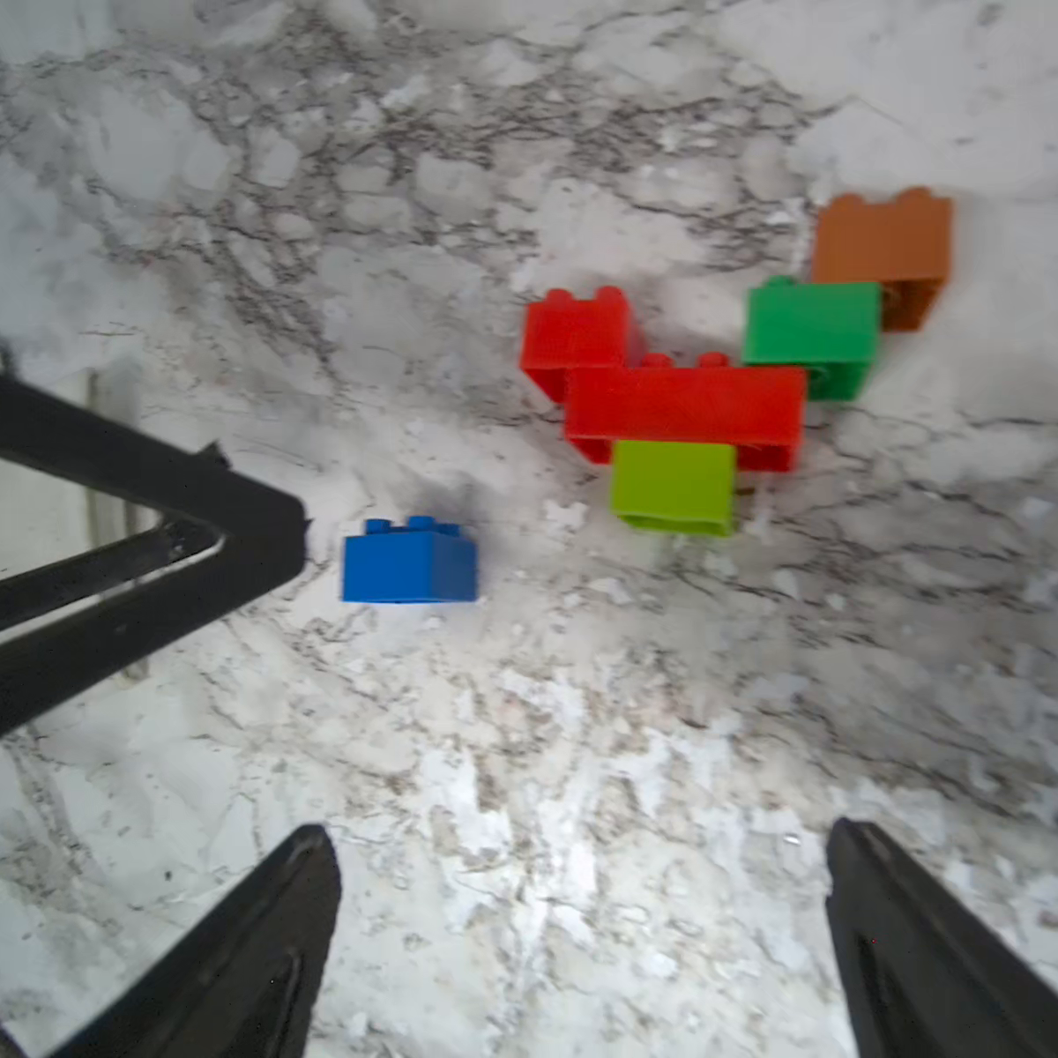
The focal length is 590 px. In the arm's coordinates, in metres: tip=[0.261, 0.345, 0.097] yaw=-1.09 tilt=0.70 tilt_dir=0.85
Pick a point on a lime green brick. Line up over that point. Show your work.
Lime green brick: at (673, 482)
Where the gripper would land: (657, 762)
Offset right in the picture ~ 0.012 m
Offset up in the picture ~ 0.072 m
Picture right, in the arm's axes = (cos(yaw), sin(yaw)) = (cos(-1.09), sin(-1.09)) = (0.462, -0.887)
Picture up, in the arm's axes = (-sin(yaw), cos(yaw)) = (0.887, 0.462)
Move = offset right * picture right + offset up * picture up = 0.012 * (0.462, -0.887) + 0.072 * (0.887, 0.462) = (0.069, 0.023) m
Goal = tip + move = (0.261, 0.345) + (0.069, 0.023) = (0.330, 0.368) m
Length of the move = sqrt(0.069**2 + 0.023**2) = 0.073 m
Lined up already (within 0.02 m)? 0.073 >= 0.02, so no
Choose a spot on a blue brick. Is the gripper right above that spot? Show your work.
Blue brick: at (437, 560)
Where the gripper would land: (657, 762)
Offset right in the picture ~ -0.060 m
Offset up in the picture ~ 0.055 m
Picture right, in the arm's axes = (cos(yaw), sin(yaw)) = (cos(-1.09), sin(-1.09)) = (0.462, -0.887)
Picture up, in the arm's axes = (-sin(yaw), cos(yaw)) = (0.887, 0.462)
Move = offset right * picture right + offset up * picture up = -0.060 * (0.462, -0.887) + 0.055 * (0.887, 0.462) = (0.021, 0.079) m
Goal = tip + move = (0.261, 0.345) + (0.021, 0.079) = (0.282, 0.424) m
Length of the move = sqrt(0.021**2 + 0.079**2) = 0.082 m
Lined up (within 0.02 m)? 0.082 >= 0.02, so no
